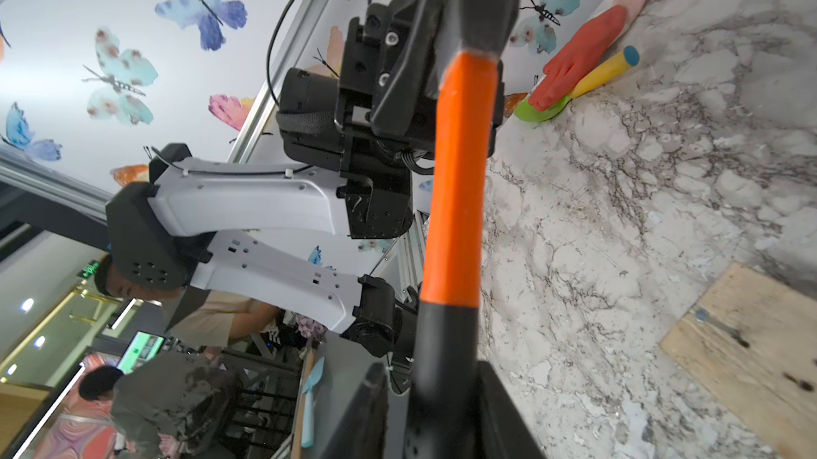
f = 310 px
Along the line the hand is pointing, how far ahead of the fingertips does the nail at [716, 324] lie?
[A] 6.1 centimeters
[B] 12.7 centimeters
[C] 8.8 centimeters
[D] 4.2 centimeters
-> C
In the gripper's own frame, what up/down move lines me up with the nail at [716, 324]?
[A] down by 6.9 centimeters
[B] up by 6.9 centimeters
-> A
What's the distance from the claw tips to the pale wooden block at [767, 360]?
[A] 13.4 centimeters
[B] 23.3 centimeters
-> B
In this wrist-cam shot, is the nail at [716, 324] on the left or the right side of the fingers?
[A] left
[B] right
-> B
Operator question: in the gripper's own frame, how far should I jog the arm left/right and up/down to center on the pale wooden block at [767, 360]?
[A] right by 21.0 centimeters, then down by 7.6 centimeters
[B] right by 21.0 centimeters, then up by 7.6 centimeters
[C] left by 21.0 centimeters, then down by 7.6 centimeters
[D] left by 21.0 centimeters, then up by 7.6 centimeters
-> A
